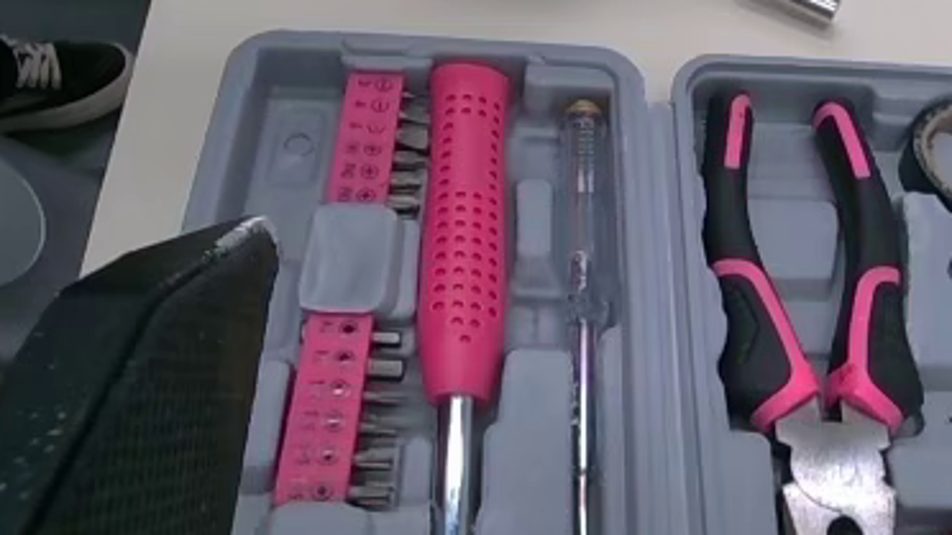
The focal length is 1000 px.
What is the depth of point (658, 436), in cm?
23.0
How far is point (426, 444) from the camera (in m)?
0.234
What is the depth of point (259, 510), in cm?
22.3
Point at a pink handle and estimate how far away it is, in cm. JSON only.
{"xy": [461, 254], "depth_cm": 25.5}
